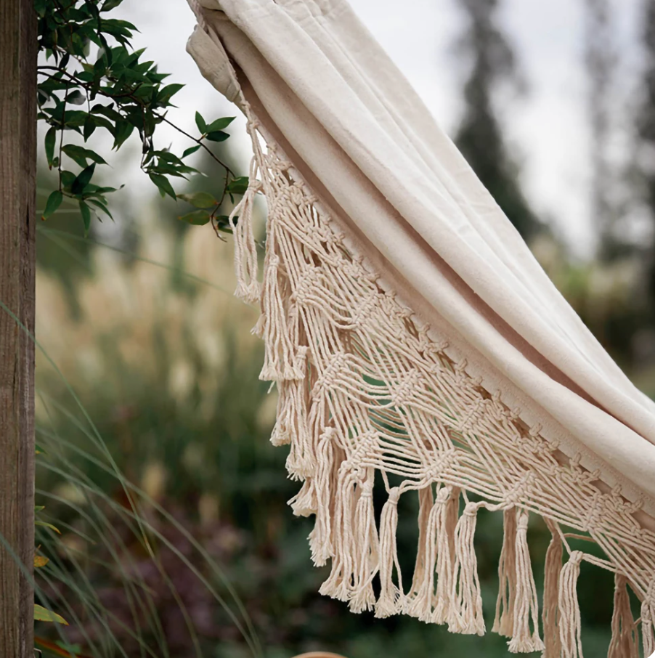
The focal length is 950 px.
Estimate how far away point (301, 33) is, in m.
0.77
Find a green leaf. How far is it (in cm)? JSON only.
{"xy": [82, 155], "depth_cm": 80.5}
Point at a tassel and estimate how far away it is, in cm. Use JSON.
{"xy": [524, 595], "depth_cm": 72.3}
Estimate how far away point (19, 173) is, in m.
0.73
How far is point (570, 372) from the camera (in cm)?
72.3
